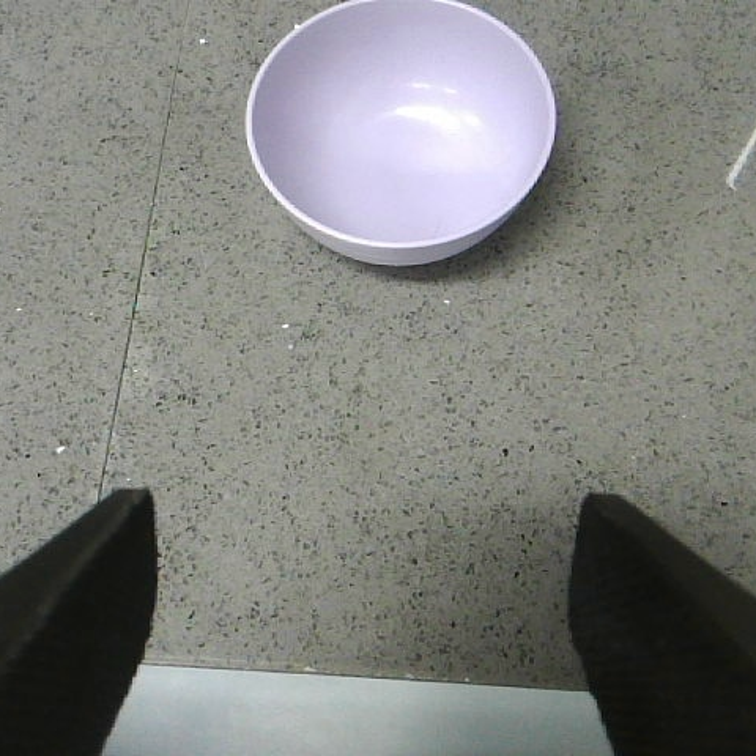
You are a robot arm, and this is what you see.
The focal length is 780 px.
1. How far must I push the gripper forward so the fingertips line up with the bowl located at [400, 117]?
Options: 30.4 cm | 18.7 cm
30.4 cm
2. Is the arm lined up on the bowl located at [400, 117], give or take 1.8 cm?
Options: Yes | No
No
